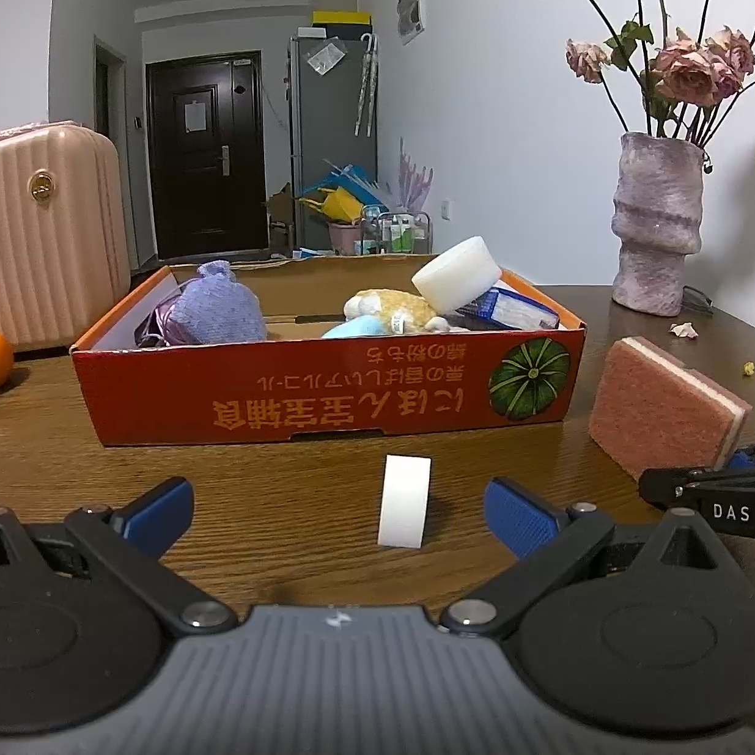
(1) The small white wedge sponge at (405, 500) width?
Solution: I'd estimate 21mm.
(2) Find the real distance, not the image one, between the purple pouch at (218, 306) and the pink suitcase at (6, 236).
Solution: About 279mm, straight-line.
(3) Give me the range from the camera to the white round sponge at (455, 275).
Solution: It's about 300mm away.
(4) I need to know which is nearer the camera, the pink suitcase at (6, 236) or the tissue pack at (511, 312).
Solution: Pretty sure it's the tissue pack.
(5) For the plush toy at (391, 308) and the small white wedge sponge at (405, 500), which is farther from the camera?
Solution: The plush toy is more distant.
